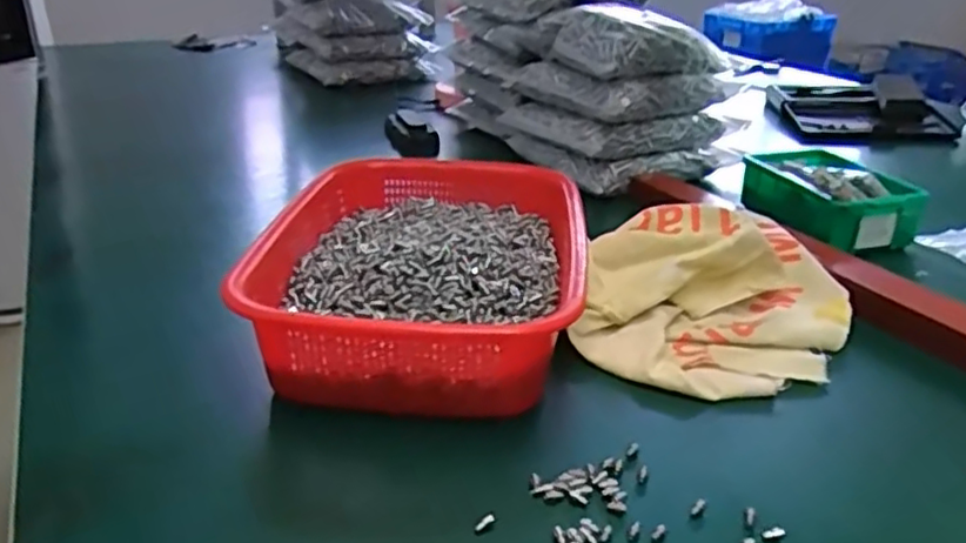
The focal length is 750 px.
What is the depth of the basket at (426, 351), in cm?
53.4
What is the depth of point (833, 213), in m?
0.677
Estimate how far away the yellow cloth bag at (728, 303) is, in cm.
53.2
